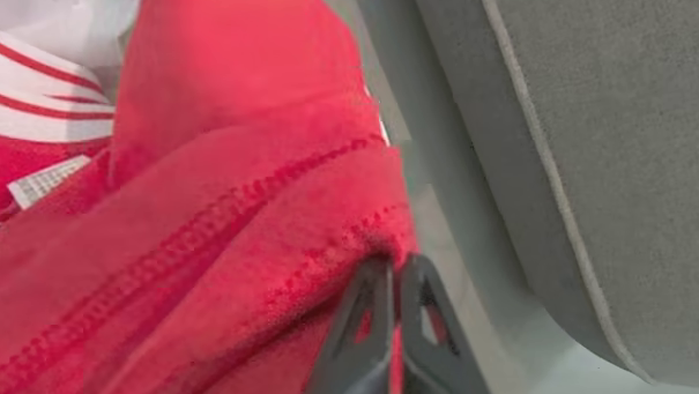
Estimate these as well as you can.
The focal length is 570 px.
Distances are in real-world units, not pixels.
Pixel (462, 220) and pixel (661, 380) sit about 19.7 cm from each other.
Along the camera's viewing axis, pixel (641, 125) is 31.6 cm out.
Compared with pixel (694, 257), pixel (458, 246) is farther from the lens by 15.8 cm.
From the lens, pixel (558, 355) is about 53.3 cm away.
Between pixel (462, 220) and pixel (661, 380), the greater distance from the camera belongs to pixel (462, 220).
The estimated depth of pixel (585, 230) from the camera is 36.9 cm.
